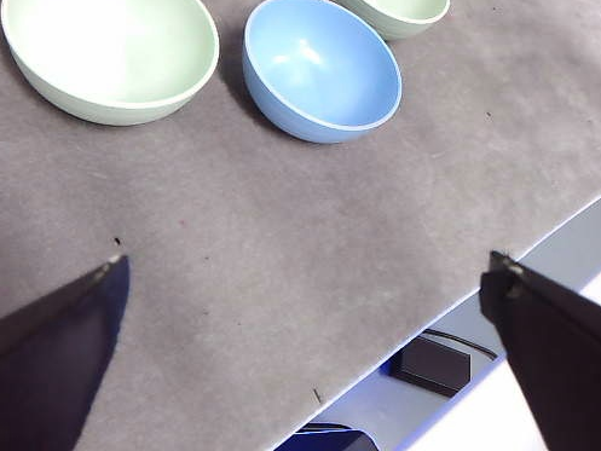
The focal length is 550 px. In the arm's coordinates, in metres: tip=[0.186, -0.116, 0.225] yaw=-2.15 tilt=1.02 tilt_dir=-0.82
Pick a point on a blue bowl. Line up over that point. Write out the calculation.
Blue bowl: at (323, 68)
Spot straight below the gripper: (159, 431)
Error right in the image ≈ 0.097 m
Error up in the image ≈ 0.299 m
Image right, in the arm's axes = (cos(yaw), sin(yaw)) = (cos(-2.15), sin(-2.15)) = (-0.547, -0.837)
Image up, in the arm's axes = (-sin(yaw), cos(yaw)) = (0.837, -0.547)
Move = error right × image right + error up × image up = 0.097 × (-0.547, -0.837) + 0.299 × (0.837, -0.547) = (0.197, -0.245) m
Goal = tip + move = (0.186, -0.116) + (0.197, -0.245) = (0.383, -0.361) m
Length of the move = √(0.197² + (-0.245)²) = 0.314 m
Lined up before the move (within 0.02 m)? 0.314 ≥ 0.02, so no
